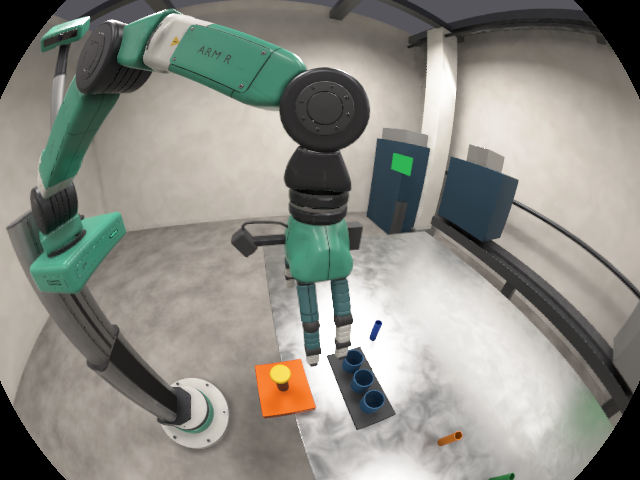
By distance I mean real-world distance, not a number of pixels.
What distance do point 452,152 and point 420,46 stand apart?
6.628 feet

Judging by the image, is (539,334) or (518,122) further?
(518,122)

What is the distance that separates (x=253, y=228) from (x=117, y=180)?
2532mm

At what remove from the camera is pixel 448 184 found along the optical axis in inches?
67.76

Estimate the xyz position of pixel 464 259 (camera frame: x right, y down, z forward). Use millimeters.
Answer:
(2069, 279, 2520)

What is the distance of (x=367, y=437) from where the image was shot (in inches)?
12.11

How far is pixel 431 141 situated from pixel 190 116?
3367 millimetres

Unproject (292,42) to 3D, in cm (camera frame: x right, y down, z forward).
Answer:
(-39.3, -282.2, 205.4)

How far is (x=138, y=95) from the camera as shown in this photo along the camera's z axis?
170.6cm

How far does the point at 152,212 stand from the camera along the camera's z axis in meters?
2.637

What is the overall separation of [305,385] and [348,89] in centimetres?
53.4

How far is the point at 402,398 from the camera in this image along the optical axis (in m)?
0.390

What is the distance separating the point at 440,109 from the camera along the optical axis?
82.59 inches

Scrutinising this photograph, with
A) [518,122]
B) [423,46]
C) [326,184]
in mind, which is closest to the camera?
[326,184]

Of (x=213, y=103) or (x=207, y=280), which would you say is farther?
(x=213, y=103)

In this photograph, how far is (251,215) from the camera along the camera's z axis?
10.588 feet

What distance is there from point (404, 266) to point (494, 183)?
1201mm

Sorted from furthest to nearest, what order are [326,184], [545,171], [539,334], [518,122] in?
[518,122] → [545,171] → [539,334] → [326,184]

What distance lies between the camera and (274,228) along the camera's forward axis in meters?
2.967

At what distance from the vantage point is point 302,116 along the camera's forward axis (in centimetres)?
13.8

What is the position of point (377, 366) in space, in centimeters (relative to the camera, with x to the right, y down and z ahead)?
(15.4, 33.9, 48.0)

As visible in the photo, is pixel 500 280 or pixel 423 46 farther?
pixel 423 46

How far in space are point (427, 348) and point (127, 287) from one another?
263.2cm
